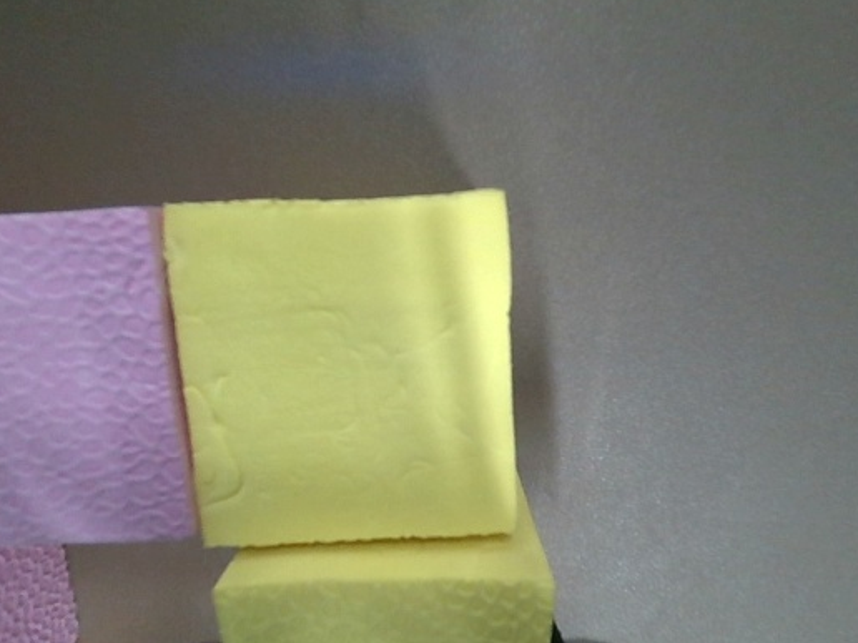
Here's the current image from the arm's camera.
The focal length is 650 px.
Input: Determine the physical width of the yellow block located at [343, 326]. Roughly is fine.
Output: 2 in.
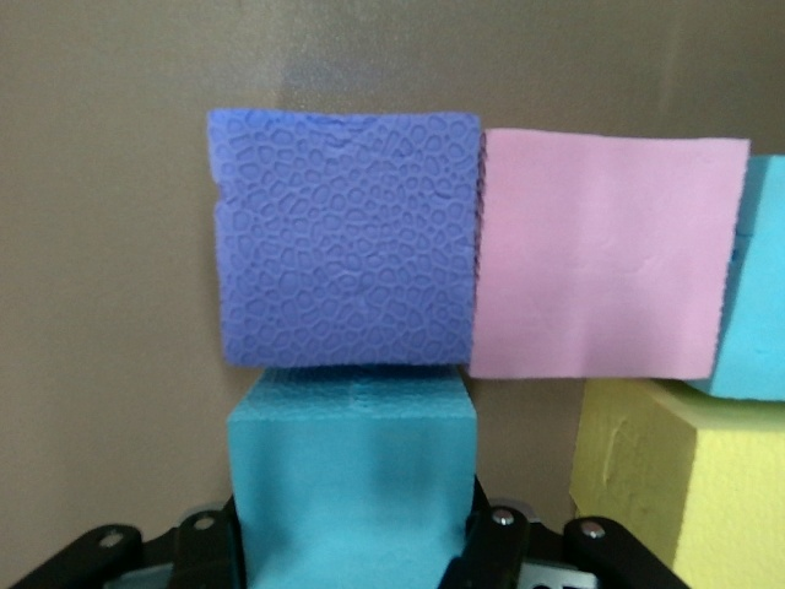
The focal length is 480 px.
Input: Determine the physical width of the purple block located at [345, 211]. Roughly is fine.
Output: 2 in.
